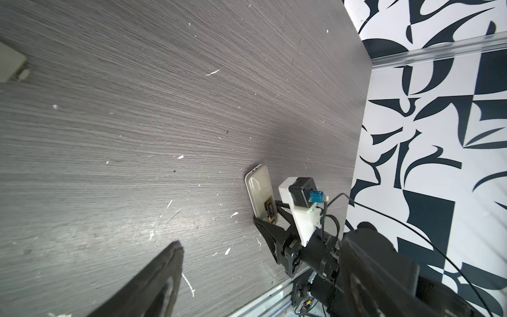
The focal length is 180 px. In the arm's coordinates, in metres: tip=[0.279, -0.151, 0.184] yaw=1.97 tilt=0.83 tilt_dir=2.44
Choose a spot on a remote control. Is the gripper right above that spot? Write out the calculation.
Remote control: pixel (259, 186)
Spot straight below the gripper: (158, 182)
Gap right in the picture ≈ 0.148 m
Gap up in the picture ≈ -0.033 m
Picture right, in the arm's axes = (cos(yaw), sin(yaw)) = (cos(1.97), sin(1.97)) = (-0.389, 0.921)
Picture up, in the arm's axes = (-sin(yaw), cos(yaw)) = (-0.921, -0.389)
Move = gap right * picture right + gap up * picture up = 0.148 * (-0.389, 0.921) + (-0.033) * (-0.921, -0.389) = (-0.027, 0.149) m
New position = tip + move = (0.279, -0.151) + (-0.027, 0.149) = (0.252, -0.002) m
Distance to move = sqrt((-0.027)^2 + 0.149^2) = 0.151 m
Lined up (within 0.02 m)? 0.151 >= 0.02, so no
